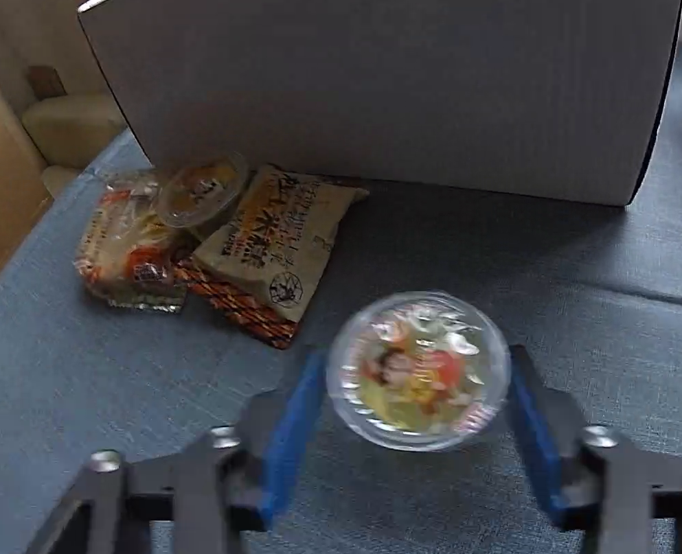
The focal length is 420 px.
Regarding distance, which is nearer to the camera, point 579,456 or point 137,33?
point 579,456

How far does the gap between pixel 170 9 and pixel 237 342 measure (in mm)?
150

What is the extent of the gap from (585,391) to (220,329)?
140mm

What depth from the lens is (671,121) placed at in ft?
0.591

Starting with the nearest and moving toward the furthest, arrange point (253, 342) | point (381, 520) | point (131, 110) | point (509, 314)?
point (381, 520) < point (509, 314) < point (253, 342) < point (131, 110)

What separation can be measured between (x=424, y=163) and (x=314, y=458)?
0.128m

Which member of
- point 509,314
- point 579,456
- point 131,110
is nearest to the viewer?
point 579,456

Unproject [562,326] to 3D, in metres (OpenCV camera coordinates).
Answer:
(0.077, 0.019, 0.134)

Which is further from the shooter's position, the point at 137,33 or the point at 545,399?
the point at 137,33

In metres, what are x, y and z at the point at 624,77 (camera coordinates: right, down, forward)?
(0.096, -0.068, 0.109)

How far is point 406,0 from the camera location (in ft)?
0.394

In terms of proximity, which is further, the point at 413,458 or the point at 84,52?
the point at 84,52

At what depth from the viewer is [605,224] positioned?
0.501 ft

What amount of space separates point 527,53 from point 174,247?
172 mm

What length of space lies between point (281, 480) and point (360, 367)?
1.62 inches

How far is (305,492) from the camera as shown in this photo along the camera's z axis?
0.124 metres

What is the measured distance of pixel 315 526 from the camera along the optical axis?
0.382 ft

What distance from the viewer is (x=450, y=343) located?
0.109 meters

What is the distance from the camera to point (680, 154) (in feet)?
0.539

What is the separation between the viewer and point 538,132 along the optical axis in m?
0.144

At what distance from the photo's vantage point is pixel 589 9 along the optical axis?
0.096 metres

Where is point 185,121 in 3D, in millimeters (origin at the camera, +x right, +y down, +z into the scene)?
(-89, -83, 212)

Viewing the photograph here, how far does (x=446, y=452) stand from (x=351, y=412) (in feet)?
0.127
